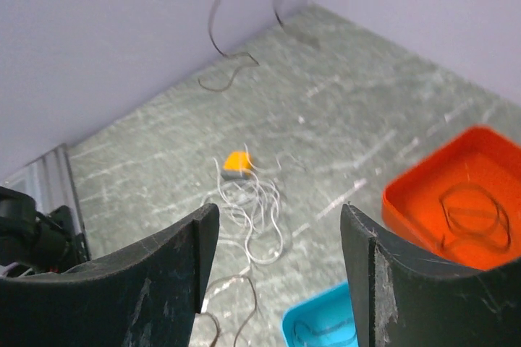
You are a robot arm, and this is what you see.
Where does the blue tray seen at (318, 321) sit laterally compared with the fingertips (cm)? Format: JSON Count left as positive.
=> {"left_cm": -3.9}
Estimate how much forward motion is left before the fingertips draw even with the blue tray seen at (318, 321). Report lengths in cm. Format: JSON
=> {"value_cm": 2.6}
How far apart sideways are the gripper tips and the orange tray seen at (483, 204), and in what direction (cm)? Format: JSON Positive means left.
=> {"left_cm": -26.5}
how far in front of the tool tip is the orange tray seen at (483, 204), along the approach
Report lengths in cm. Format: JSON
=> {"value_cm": 15.8}
